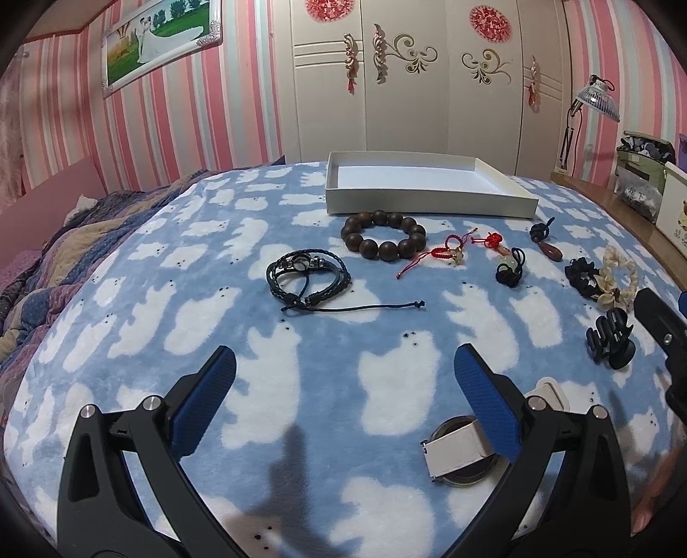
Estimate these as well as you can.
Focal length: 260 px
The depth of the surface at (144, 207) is 110 centimeters.
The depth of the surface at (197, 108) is 147 centimeters.
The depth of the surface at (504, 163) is 110 centimeters.
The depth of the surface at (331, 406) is 14 centimeters.
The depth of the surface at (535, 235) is 28 centimeters.
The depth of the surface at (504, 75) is 82 centimeters.
